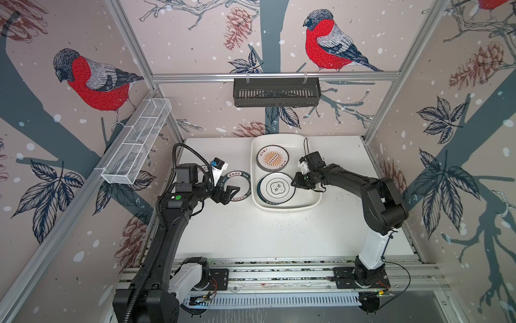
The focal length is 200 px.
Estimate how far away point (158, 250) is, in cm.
43.3
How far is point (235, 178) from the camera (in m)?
1.046
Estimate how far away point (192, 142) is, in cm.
124.8
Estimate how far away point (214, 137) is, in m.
1.264
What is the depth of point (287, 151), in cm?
113.3
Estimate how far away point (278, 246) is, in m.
0.838
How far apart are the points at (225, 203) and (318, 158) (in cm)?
40.9
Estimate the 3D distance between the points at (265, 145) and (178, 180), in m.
0.636
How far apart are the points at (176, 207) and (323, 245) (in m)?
0.634
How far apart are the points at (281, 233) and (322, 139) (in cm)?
66.4
